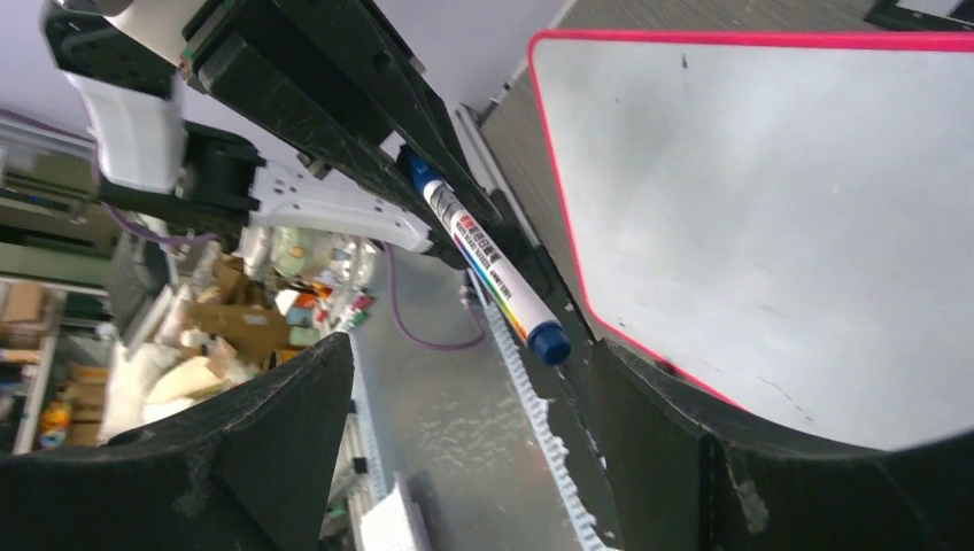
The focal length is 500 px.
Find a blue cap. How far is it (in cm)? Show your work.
Pixel: (549, 343)
Edges: (535, 328), (565, 358)
Span in the image = √((565 − 535)² + (358 − 328)²) = 42 px
Real span ≈ 1.2 cm
Distance from the camera = focal length × real span ÷ span in the image = 500 × 1.2 ÷ 42 = 14.3 cm
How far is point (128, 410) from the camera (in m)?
3.05
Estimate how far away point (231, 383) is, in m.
2.94
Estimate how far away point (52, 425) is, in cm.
313.4
